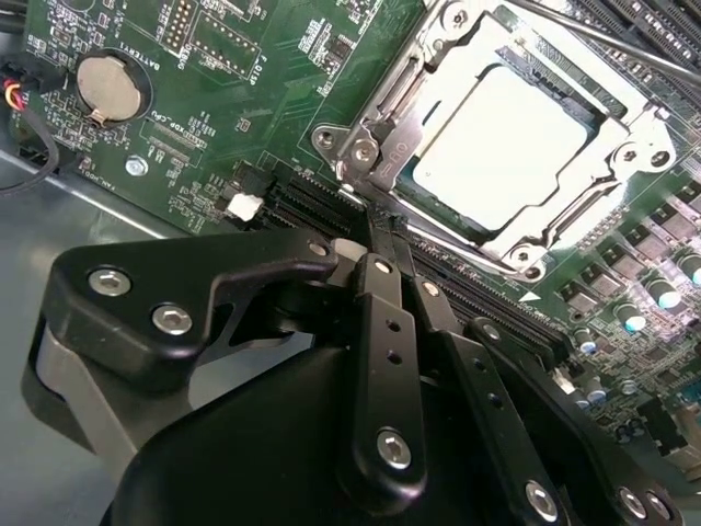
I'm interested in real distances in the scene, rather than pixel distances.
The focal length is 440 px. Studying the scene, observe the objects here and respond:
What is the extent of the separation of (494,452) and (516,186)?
3.77 inches

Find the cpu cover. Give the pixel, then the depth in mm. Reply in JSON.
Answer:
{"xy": [427, 104], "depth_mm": 130}

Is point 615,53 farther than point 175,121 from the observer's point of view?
No

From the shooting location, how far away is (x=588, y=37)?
12.1cm

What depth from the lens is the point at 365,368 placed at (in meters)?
0.076

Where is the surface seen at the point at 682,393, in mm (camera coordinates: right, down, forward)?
(154, 61, 197)

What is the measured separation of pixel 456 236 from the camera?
15.7cm

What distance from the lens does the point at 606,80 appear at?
127 millimetres

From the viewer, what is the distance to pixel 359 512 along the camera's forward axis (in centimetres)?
5.9

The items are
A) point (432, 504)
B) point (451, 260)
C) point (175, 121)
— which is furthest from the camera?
point (451, 260)

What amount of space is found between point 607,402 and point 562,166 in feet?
0.437

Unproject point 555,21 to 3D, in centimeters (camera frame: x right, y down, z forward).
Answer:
(5.8, -6.7, 12.0)

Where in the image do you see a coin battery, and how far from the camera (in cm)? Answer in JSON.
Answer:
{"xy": [107, 89], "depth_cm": 13.5}

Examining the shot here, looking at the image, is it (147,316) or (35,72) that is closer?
(147,316)

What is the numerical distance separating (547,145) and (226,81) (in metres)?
0.102

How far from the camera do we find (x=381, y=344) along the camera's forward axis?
0.277ft

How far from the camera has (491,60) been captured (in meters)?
0.123

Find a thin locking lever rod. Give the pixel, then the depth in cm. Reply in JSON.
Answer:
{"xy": [597, 36], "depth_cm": 12.1}

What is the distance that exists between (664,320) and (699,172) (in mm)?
66

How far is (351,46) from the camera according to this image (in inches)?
5.07
